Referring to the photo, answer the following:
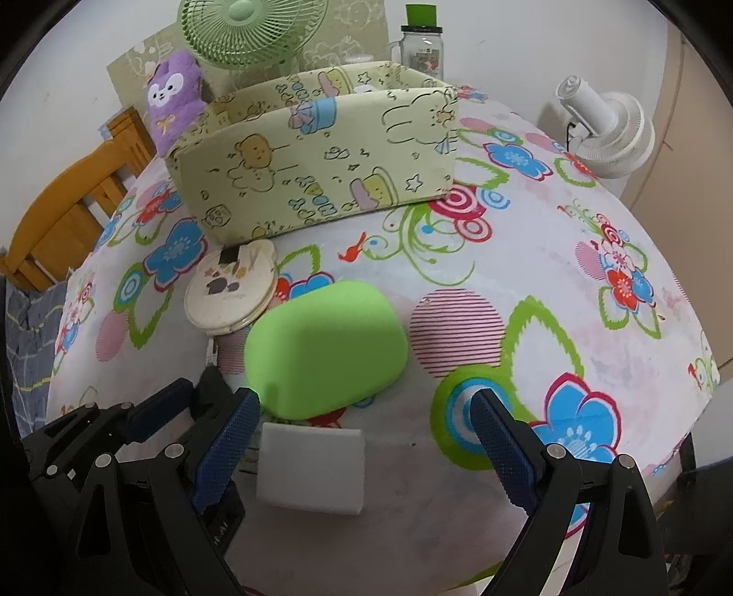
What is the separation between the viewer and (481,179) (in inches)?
9.01

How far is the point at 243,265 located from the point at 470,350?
0.16m

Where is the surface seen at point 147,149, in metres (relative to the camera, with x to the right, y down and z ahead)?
(-0.485, -0.367, 0.408)

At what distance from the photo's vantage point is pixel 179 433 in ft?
0.45

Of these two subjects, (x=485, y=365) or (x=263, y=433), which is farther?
(x=485, y=365)

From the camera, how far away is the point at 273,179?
0.528 ft

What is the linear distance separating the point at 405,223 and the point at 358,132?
0.262 ft

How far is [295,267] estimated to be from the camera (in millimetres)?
192

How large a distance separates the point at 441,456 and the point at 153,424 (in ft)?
0.50

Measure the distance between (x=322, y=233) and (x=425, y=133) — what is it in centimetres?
10.6

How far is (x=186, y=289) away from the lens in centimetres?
19.6

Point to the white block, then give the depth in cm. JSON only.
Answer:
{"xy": [311, 467], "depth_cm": 10.5}

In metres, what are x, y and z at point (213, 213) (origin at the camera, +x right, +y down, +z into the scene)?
(-0.106, -0.071, 0.169)

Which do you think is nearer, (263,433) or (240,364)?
(263,433)

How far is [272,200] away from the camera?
0.18 metres

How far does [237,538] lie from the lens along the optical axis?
10.4 centimetres

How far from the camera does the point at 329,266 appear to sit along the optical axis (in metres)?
0.19

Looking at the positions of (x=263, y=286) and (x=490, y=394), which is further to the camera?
(x=263, y=286)
